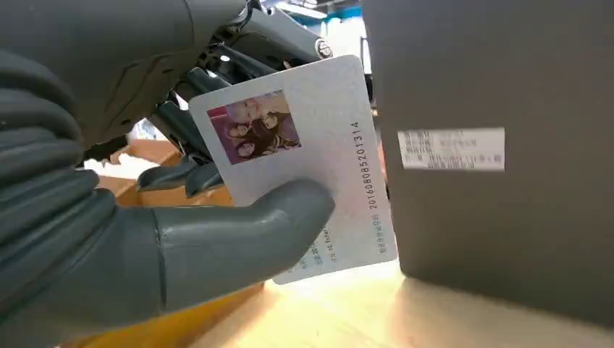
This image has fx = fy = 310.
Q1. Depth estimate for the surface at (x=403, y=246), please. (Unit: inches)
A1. about 11.1 inches

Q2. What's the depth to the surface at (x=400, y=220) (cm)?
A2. about 26.7 centimeters

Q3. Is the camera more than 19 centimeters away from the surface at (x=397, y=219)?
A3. yes

